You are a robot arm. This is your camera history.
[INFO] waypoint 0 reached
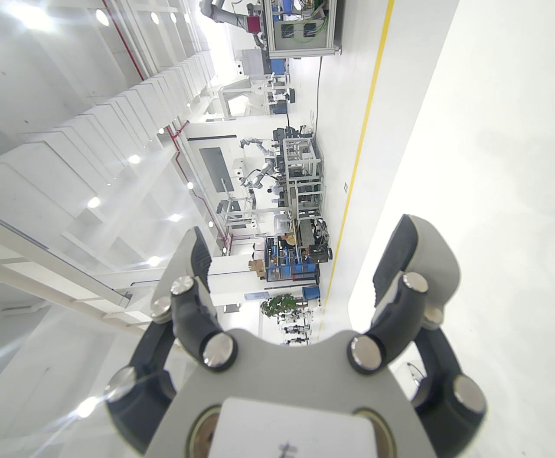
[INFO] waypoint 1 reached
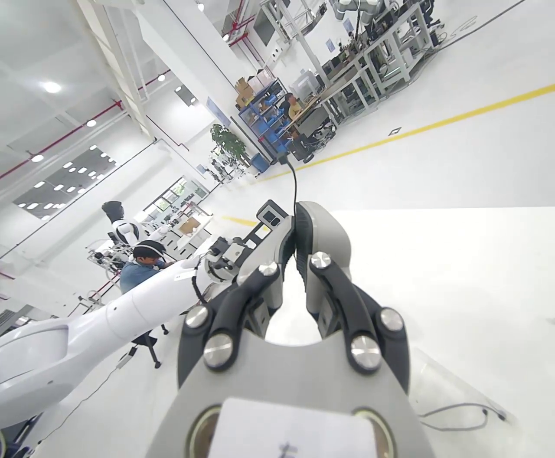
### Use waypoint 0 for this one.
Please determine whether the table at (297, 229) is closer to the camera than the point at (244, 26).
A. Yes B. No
B.

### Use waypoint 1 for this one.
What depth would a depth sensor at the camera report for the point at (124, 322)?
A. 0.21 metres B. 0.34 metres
B.

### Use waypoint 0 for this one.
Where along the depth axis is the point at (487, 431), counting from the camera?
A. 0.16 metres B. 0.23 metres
B.

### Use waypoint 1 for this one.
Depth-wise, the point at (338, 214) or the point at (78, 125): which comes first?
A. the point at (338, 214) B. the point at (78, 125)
A.

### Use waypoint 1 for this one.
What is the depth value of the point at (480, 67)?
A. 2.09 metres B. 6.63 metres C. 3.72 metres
A.

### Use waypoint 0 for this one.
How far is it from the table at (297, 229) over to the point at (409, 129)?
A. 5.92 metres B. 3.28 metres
B.

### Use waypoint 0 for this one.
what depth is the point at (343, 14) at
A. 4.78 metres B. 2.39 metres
B.

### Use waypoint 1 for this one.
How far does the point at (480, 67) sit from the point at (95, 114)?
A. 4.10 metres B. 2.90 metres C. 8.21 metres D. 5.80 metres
C.

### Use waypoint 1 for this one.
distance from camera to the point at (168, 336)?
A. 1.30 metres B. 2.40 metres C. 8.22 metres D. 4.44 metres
B.

